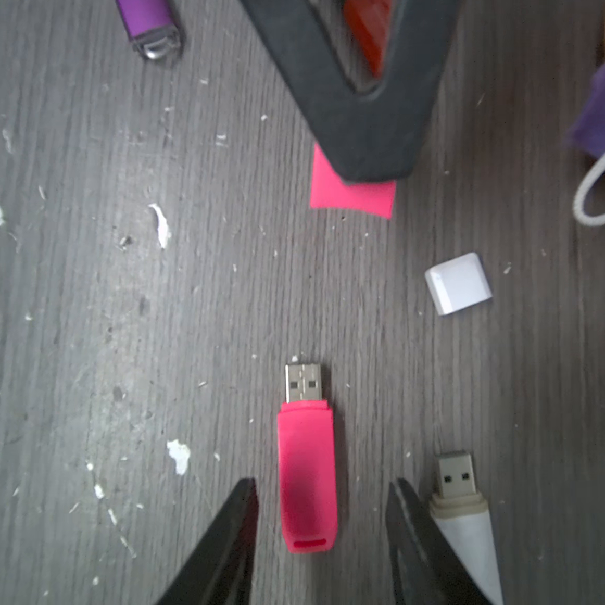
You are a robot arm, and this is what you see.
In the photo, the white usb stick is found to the right of the gripper.
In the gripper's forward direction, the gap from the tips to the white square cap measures 46 millimetres.
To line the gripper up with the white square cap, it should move 44 millimetres to the right and 37 millimetres up.
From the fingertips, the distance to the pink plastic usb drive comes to 17 millimetres.
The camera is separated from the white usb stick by 115 millimetres.
